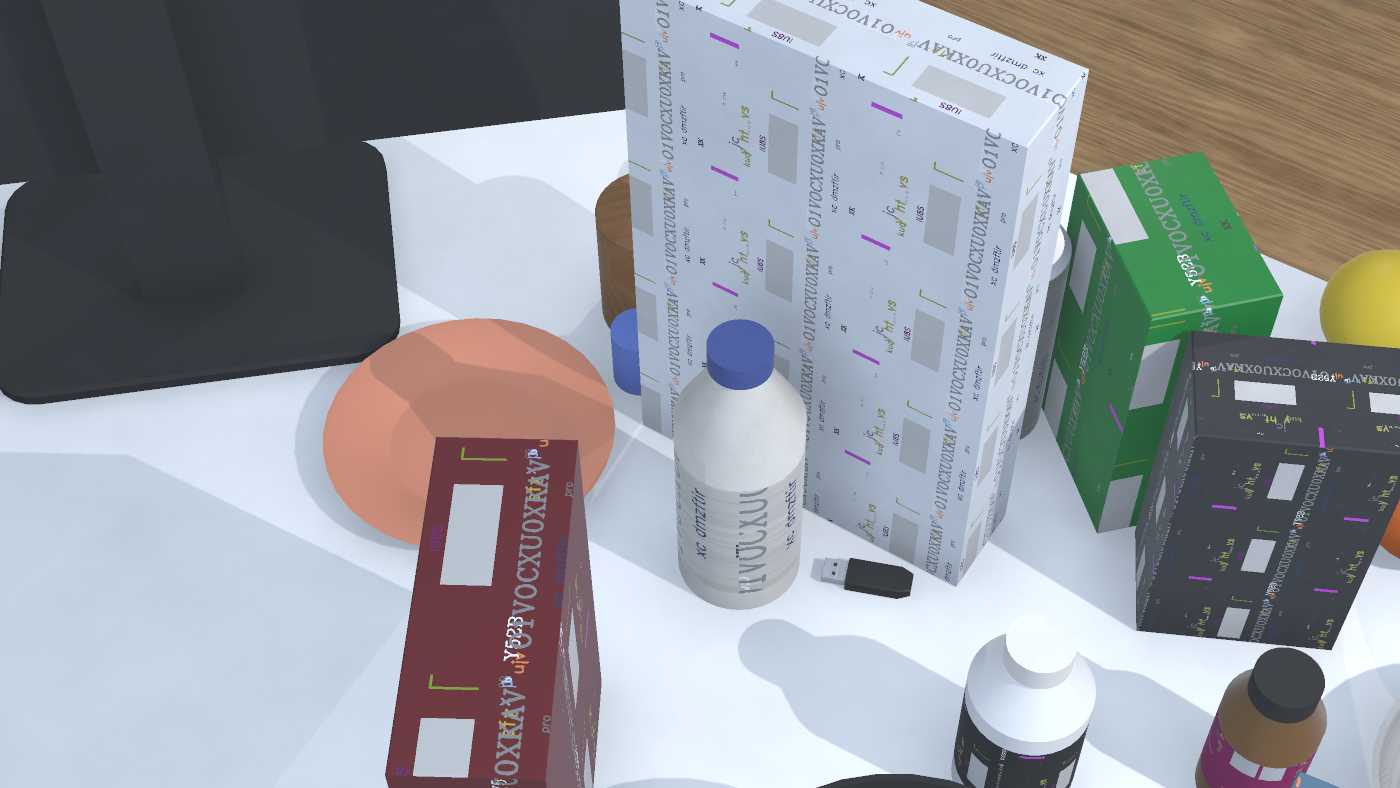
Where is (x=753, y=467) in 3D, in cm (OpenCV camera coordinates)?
(2.4, 3.3, 89.5)

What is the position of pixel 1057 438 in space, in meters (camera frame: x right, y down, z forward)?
(0.188, 0.023, 1.045)

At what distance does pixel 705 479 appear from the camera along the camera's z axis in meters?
0.91

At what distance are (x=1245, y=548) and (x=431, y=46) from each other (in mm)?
476

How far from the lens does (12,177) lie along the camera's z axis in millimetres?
1049

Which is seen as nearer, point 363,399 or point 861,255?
point 861,255

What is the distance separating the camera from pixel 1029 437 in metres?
1.05

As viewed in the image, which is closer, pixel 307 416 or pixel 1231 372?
pixel 1231 372

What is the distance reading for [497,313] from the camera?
1109 mm

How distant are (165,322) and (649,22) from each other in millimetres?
397

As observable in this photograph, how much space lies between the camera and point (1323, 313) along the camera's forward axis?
1057 millimetres

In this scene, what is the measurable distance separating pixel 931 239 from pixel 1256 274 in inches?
6.79

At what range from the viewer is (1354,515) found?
0.88 metres

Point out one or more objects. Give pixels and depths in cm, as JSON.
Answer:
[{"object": "bottle", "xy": [1025, 708], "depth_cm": 84.4}, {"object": "USB stick", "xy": [868, 577], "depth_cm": 98.8}]

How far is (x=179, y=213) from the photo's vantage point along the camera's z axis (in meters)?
1.05

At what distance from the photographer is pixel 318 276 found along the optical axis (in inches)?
43.87

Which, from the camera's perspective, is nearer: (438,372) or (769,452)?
(769,452)

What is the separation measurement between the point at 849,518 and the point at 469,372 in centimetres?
22.5
